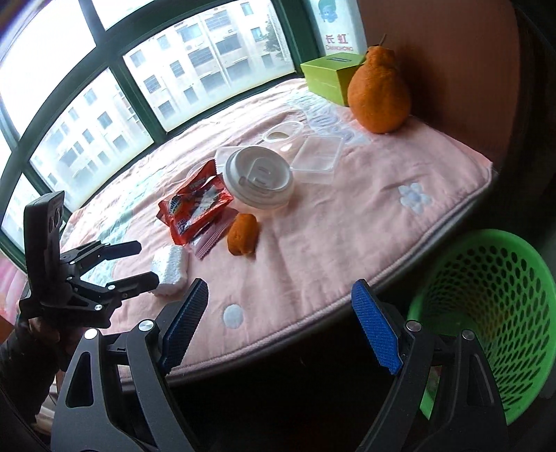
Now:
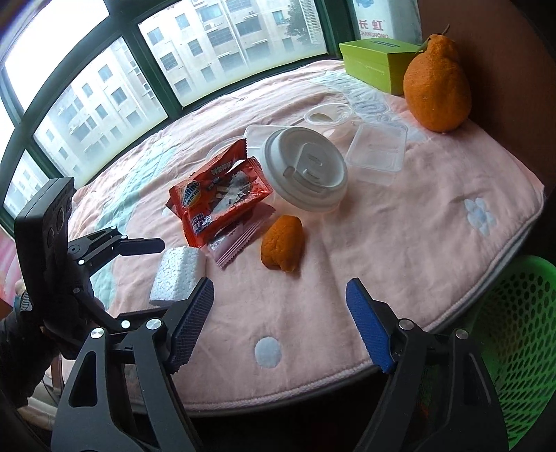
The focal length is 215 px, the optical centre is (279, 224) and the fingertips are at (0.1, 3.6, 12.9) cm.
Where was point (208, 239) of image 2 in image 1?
[190, 239]
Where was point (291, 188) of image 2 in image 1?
[246, 193]
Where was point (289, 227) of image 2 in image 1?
[245, 221]
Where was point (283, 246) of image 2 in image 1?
[241, 235]
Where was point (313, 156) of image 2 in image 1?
[263, 167]
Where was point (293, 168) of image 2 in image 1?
[245, 178]
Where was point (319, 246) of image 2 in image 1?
[270, 234]
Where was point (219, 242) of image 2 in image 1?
[198, 240]
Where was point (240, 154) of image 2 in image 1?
[212, 171]
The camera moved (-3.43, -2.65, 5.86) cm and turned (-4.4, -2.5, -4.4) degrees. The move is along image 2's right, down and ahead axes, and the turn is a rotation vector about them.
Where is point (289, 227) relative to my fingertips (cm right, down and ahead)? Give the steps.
Same point in image 1: (245, 221)
Lens distortion: small
With the camera's turn undone = (245, 221) rotated by (4.4, 2.5, 4.4) degrees = (255, 202)
Disparity in x = 255 - 289 = -34 px
Pixels from centre = 255 - 279 = -24 px
Depth = (focal length * move right - pixels from centre * move ahead) / disparity = (215 * (-3.43) - (-24) * 5.86) / (-34) = (-737.45 - (-140.64)) / (-34) = -596.81 / (-34) = 17.6 cm
Right of the camera = (x - centre x) * depth / focal length = (289 - 279) * 17.6 / 215 = 0.8 cm
Down from the camera = (y - centre y) * depth / focal length = (227 - 224) * 17.6 / 215 = 0.2 cm
From the fingertips = (right, down, depth) - fingertips = (0.8, 0.2, 17.6) - (0.1, 3.6, 12.9) = (0.7, -3.4, 4.7) cm
Would the fingertips close on that exact spot? no
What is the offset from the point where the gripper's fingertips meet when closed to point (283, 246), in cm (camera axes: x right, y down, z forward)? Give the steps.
Same point in image 1: (241, 235)
Lens distortion: small
With the camera's turn undone = (241, 235) rotated by (4.4, 2.5, 4.4) degrees = (251, 216)
Disparity in x = 251 - 283 = -32 px
Pixels from centre = 251 - 279 = -28 px
Depth = (focal length * move right - pixels from centre * move ahead) / disparity = (215 * (-3.43) - (-28) * 5.86) / (-32) = (-737.45 - (-164.08)) / (-32) = -573.37 / (-32) = 17.9 cm
Right of the camera = (x - centre x) * depth / focal length = (283 - 279) * 17.9 / 215 = 0.3 cm
Down from the camera = (y - centre y) * depth / focal length = (246 - 224) * 17.9 / 215 = 1.8 cm
From the fingertips = (right, down, depth) - fingertips = (0.3, 1.8, 17.9) - (0.1, 3.6, 12.9) = (0.2, -1.8, 5.0) cm
Would the fingertips close on that exact spot? no
